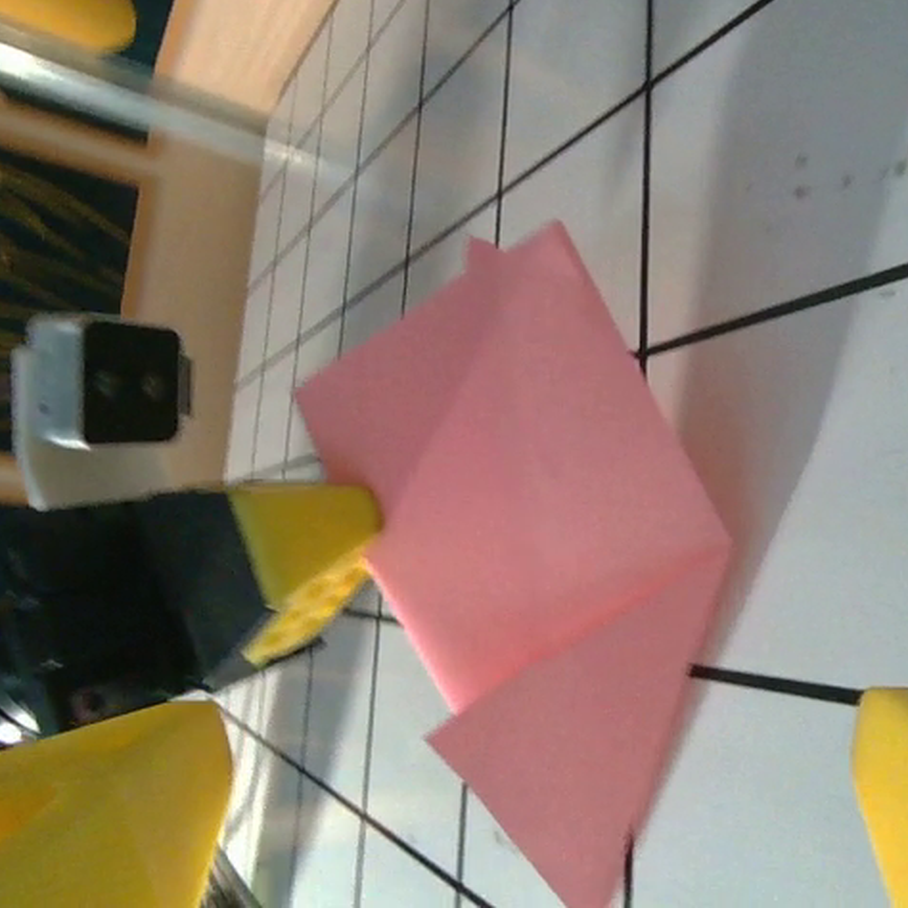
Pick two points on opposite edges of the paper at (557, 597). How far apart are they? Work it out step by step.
Real size: about 15.3 cm
Opposite edges: (411, 315), (654, 785)
Apparent size = sqrt((654 - 411)^2 + (785 - 315)^2) = 529 px
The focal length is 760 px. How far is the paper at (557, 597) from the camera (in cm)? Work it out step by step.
Depth = focal length * real size / apparent size = 760 * 15.3 / 529 = 22.0 cm
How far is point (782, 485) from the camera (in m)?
0.200
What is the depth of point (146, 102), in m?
0.793
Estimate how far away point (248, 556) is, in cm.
20.9
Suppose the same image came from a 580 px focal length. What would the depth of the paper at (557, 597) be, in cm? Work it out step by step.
Depth = focal length * real size / apparent size = 580 * 15.3 / 529 = 16.8 cm
